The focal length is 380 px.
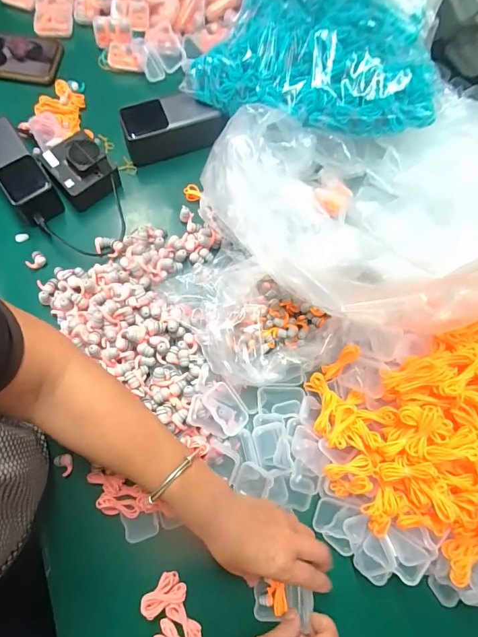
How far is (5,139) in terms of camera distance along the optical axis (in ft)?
1.515

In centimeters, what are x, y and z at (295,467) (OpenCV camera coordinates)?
(5.8, 16.2, 39.0)

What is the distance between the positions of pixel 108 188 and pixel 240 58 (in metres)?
0.218

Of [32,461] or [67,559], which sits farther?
[67,559]

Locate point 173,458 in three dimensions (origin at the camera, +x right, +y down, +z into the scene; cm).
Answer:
(-5.8, 12.4, 31.0)

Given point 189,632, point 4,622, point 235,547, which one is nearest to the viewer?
point 235,547

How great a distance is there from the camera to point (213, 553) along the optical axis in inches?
12.40

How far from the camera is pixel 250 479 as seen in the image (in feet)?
1.321

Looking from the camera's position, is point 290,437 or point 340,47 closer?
point 290,437

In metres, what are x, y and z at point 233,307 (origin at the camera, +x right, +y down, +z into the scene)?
(-0.008, -0.008, 0.391)

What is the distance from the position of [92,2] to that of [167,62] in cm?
13.6

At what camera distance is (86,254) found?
0.468 m

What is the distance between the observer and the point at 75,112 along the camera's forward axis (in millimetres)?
538

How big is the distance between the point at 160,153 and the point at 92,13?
0.248 meters

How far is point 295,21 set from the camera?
0.487 meters

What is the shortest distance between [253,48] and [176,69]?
0.514 ft

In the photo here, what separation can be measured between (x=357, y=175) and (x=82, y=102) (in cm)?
39.5

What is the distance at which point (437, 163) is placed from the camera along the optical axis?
1.439ft

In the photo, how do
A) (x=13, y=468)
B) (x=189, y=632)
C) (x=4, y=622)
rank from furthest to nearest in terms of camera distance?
(x=4, y=622), (x=189, y=632), (x=13, y=468)

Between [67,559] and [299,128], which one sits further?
[299,128]

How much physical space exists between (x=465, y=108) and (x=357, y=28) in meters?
0.152

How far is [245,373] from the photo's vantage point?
0.407m

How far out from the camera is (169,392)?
15.66 inches
